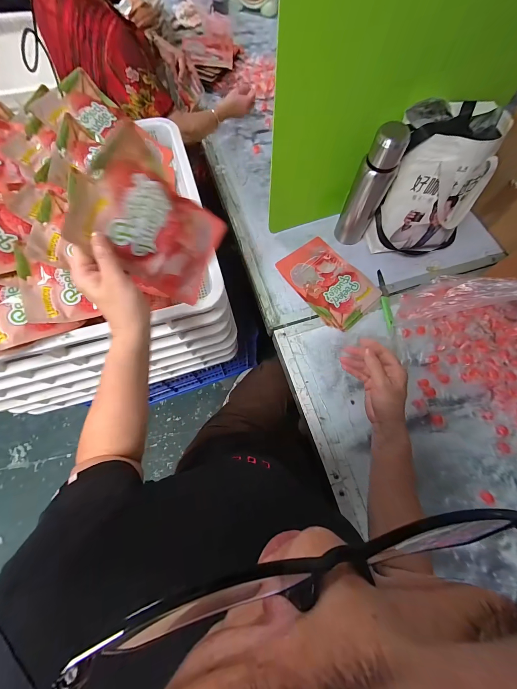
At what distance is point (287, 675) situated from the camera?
0.201 ft

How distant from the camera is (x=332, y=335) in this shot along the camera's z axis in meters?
0.664

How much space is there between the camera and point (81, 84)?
1.767ft

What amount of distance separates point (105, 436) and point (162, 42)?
1.094 m

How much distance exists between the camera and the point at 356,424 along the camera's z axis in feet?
1.960

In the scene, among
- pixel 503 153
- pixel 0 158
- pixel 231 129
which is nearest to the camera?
pixel 0 158

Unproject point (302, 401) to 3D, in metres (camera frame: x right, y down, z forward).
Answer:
(0.099, 0.129, 0.604)

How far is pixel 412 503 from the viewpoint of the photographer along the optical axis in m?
0.402

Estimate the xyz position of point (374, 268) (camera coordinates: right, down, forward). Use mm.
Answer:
(317, -208, 741)

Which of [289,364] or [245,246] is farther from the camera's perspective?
[245,246]

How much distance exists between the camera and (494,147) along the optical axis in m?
0.494

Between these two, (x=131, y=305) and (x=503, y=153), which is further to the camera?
(x=503, y=153)

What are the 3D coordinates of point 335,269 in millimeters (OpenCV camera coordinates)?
(206, -199, 719)

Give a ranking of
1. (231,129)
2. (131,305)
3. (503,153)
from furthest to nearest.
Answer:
(231,129) > (503,153) > (131,305)

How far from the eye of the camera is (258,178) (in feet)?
2.714

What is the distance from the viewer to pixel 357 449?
0.580m

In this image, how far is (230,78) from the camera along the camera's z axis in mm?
950

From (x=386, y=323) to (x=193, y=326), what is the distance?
45.9 cm

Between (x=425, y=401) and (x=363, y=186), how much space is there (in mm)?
495

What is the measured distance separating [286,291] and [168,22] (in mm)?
1283

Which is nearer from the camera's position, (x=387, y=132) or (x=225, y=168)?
(x=387, y=132)

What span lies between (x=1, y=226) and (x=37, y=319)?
16.8 centimetres

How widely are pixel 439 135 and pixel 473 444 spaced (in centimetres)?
61.6
